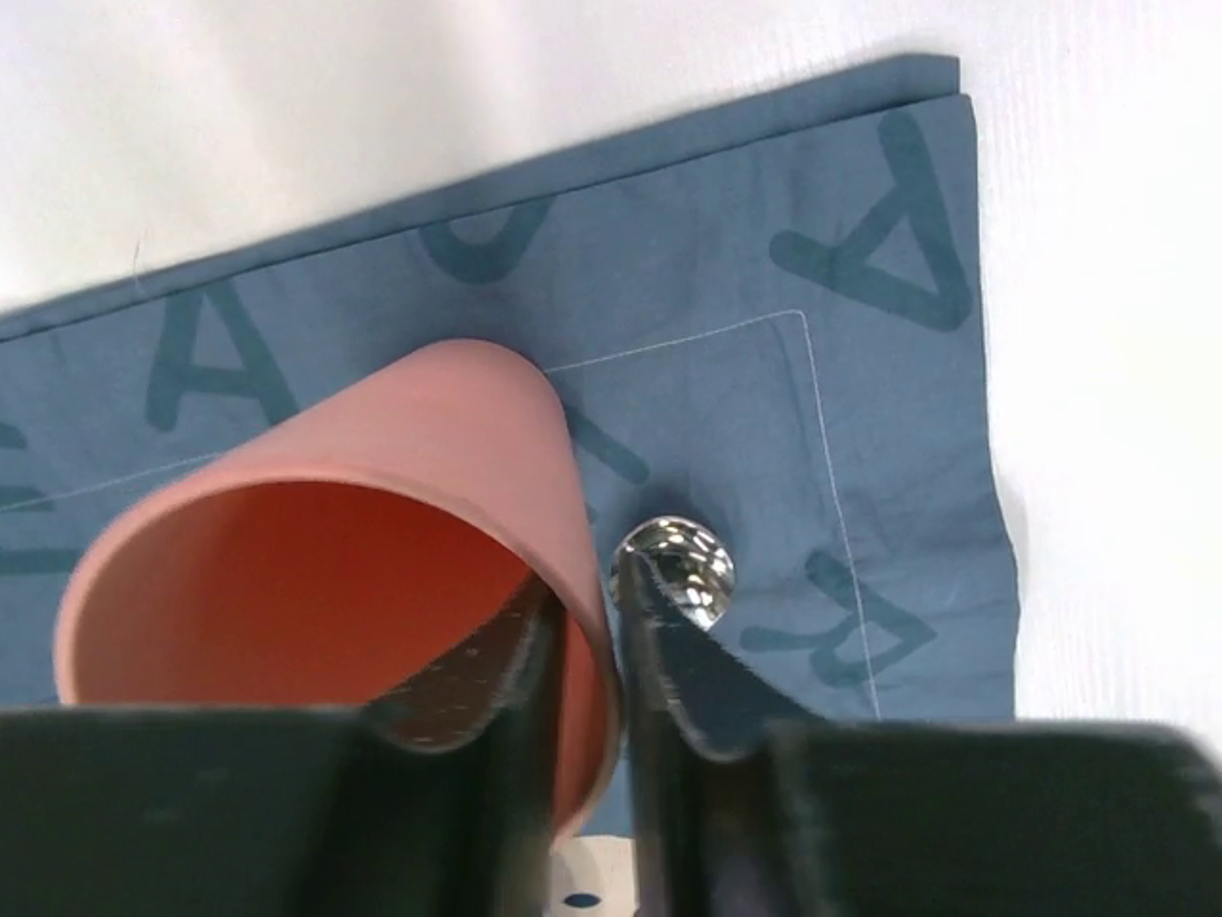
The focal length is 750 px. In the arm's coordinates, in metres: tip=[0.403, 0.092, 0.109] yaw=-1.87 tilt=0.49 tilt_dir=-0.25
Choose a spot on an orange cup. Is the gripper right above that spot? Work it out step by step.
Orange cup: at (340, 549)
Spot straight below the gripper: (592, 566)
Error right in the picture ≈ -0.067 m
Error up in the picture ≈ -0.021 m (measured parallel to the ground, though from here the point appears above the landing spot)
Picture right, in the arm's axes = (cos(yaw), sin(yaw)) = (cos(-1.87), sin(-1.87)) = (-0.295, -0.956)
Picture up, in the arm's axes = (-sin(yaw), cos(yaw)) = (0.956, -0.295)
Move = error right × picture right + error up × picture up = -0.067 × (-0.295, -0.956) + (-0.021) × (0.956, -0.295) = (0.000, 0.070) m
Goal = tip + move = (0.403, 0.092) + (0.000, 0.070) = (0.403, 0.162) m
Distance to move = √(0.000² + 0.070²) = 0.070 m
Lined up (within 0.02 m)? 0.070 ≥ 0.02, so no
